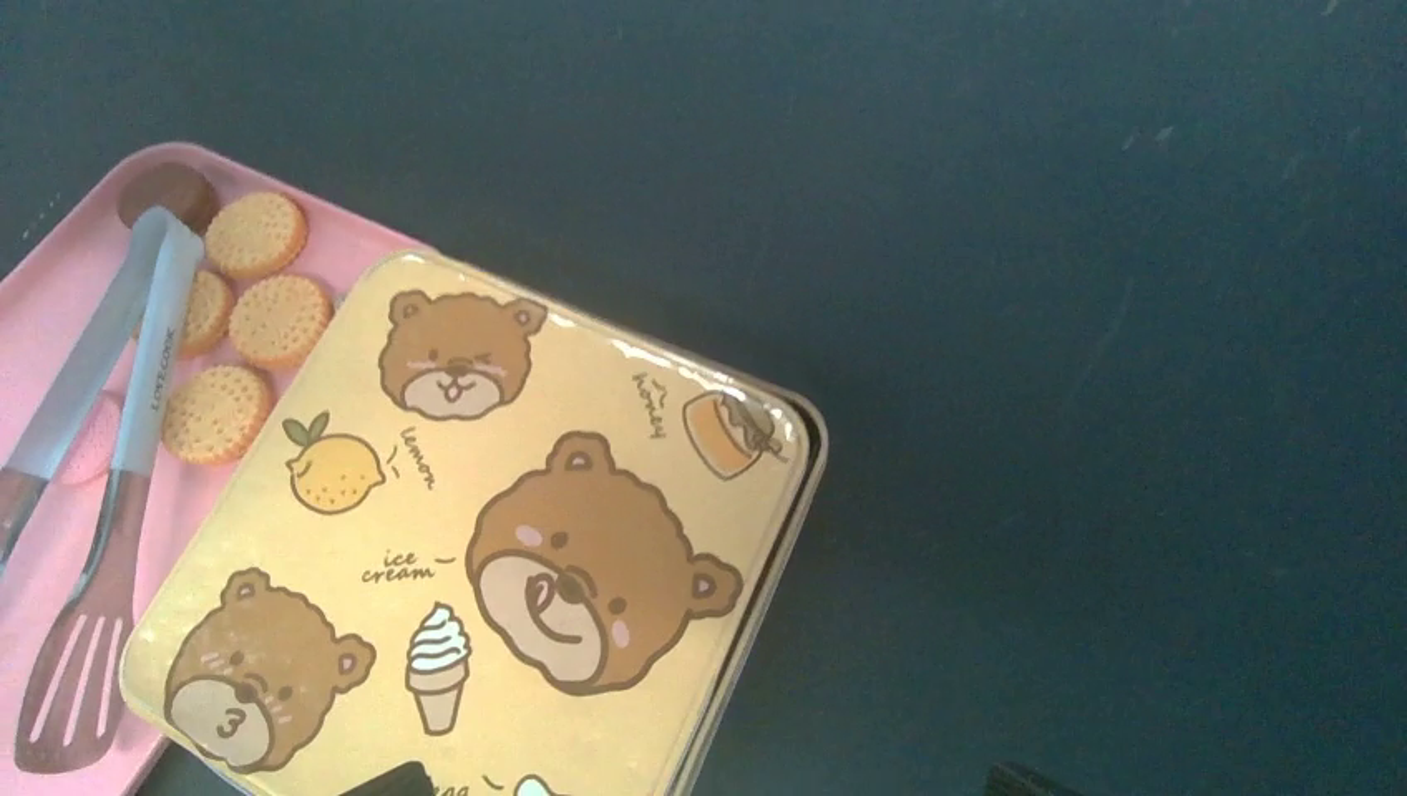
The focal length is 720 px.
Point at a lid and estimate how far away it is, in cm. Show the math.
Position in the image: (462, 597)
Opposite edges: (232, 476), (732, 679)
Span in pixels = √((732 − 232)² + (679 − 476)²) = 540 px
True span ≈ 18.7 cm
Depth = focal length × true span / span in pixels = 720 × 18.7 / 540 = 24.9 cm
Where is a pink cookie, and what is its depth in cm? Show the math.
Position in the image: (85, 465)
Opposite edges: (74, 485), (119, 404)
Span in pixels = √((119 − 74)² + (485 − 404)²) = 93 px
True span ≈ 4.0 cm
Depth = focal length × true span / span in pixels = 720 × 4.0 / 93 = 31.0 cm
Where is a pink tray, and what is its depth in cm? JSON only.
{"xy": [50, 291], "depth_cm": 36.1}
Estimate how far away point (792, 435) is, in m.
0.24
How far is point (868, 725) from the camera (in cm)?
27.0
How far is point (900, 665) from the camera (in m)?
0.28
